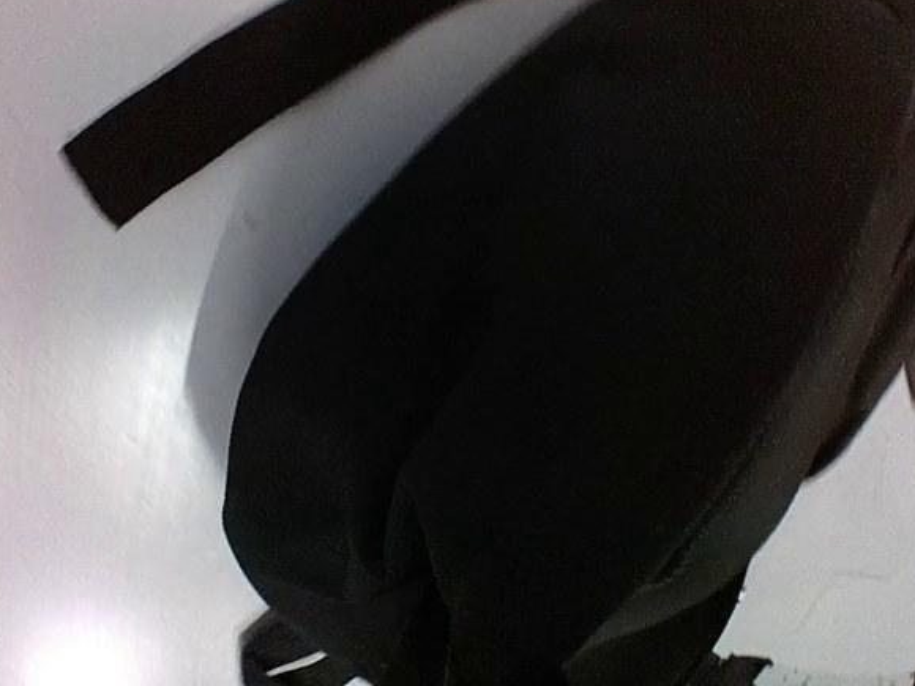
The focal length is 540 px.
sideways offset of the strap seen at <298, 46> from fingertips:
Left 47 mm.
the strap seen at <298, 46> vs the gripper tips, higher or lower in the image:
Higher.
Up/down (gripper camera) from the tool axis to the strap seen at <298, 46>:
Up.
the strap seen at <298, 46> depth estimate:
123 mm.
